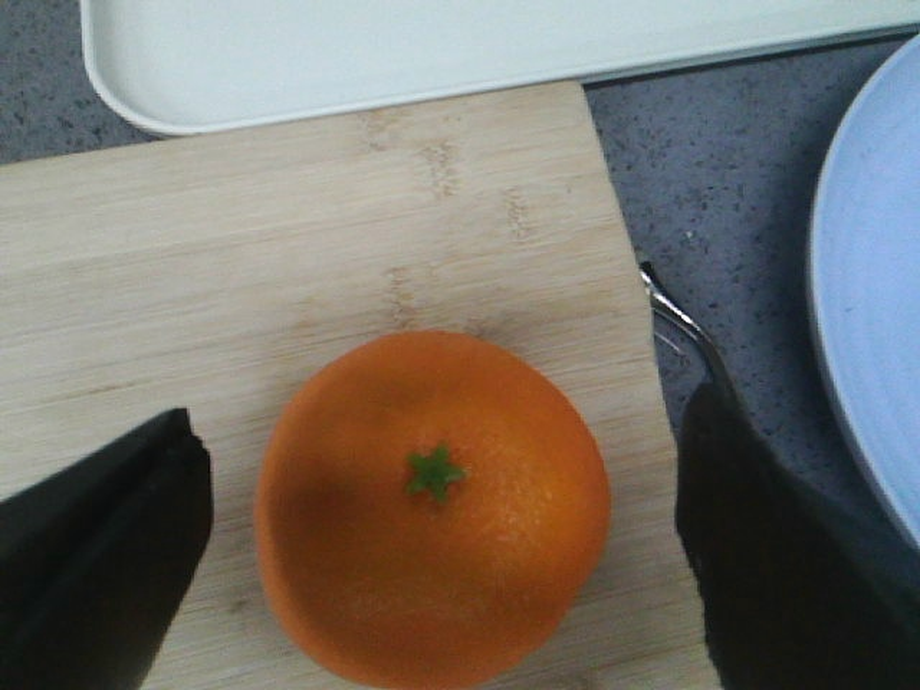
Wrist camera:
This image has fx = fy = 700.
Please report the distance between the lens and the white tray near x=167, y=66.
0.233 m
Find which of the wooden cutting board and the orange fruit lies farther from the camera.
the wooden cutting board
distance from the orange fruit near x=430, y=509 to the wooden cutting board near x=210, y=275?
0.105 m
